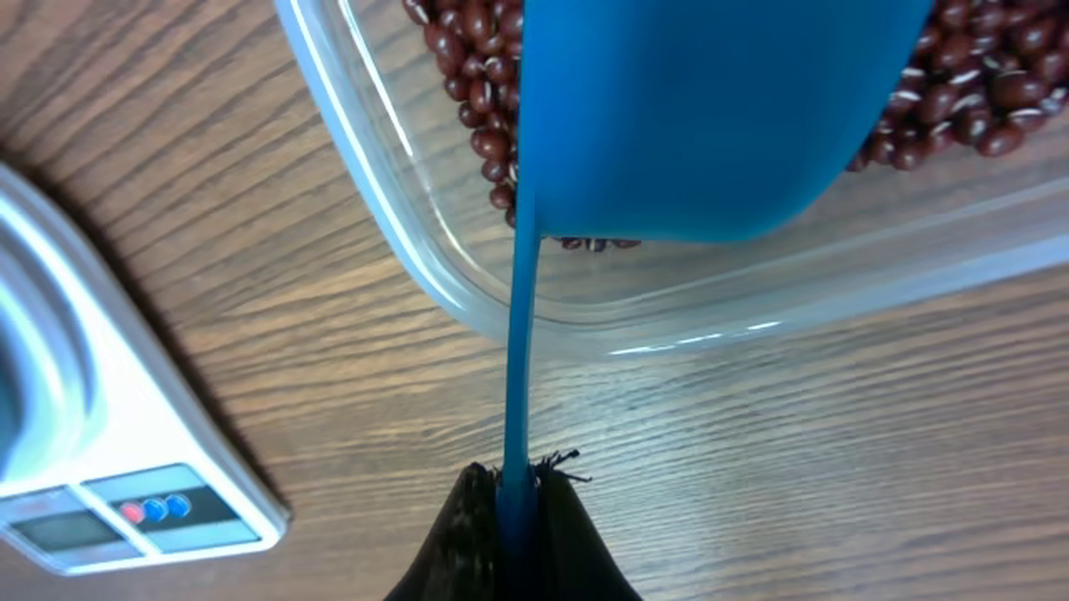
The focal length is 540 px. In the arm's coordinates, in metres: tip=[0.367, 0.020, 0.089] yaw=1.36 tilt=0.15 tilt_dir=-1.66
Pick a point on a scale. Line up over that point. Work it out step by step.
Scale: at (131, 491)
Going straight down, the gripper lands at: (573, 279)
Gap right in the image ~ -0.190 m
Gap up in the image ~ -0.109 m
Image right, in the arm's axes = (cos(yaw), sin(yaw)) = (cos(1.36), sin(1.36)) = (0.209, 0.978)
Image up, in the arm's axes = (-sin(yaw), cos(yaw)) = (-0.978, 0.209)
Move = gap right * image right + gap up * image up = -0.190 * (0.209, 0.978) + (-0.109) * (-0.978, 0.209) = (0.067, -0.209) m
Goal = tip + move = (0.367, 0.020) + (0.067, -0.209) = (0.434, -0.189) m
Length of the move = sqrt(0.067**2 + (-0.209)**2) = 0.219 m
Lined up already (within 0.02 m)? 0.219 >= 0.02, so no
